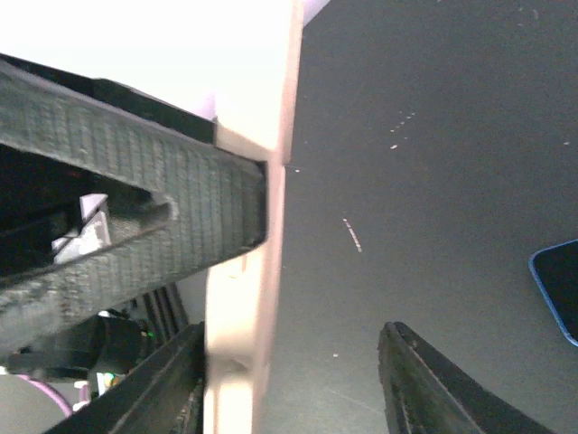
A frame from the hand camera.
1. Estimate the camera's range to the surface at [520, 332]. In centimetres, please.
Approx. 25.2 centimetres
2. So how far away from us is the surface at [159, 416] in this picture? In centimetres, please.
Approx. 6.1 centimetres
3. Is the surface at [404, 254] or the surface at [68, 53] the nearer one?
The surface at [404, 254]
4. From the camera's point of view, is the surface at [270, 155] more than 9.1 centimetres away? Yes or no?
No
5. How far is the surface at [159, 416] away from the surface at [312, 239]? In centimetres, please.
Approx. 32.0 centimetres
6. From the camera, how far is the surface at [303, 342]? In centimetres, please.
Approx. 33.9 centimetres
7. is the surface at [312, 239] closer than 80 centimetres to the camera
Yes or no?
Yes
